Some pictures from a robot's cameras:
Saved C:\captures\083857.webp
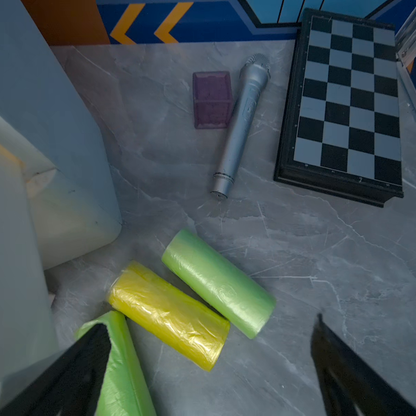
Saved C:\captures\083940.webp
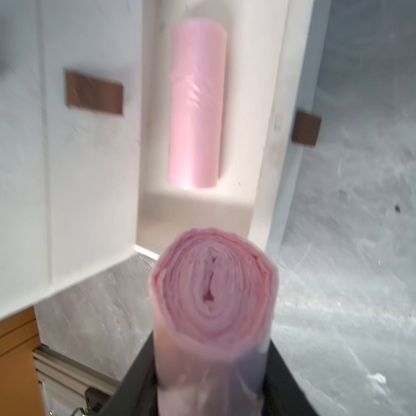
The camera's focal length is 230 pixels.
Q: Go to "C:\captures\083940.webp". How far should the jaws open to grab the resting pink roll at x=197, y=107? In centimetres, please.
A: 4.6
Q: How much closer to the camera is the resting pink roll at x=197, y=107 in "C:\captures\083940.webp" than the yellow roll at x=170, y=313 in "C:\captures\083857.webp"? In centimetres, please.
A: 4.4
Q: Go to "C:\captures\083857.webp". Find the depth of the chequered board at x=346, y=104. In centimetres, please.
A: 34.6
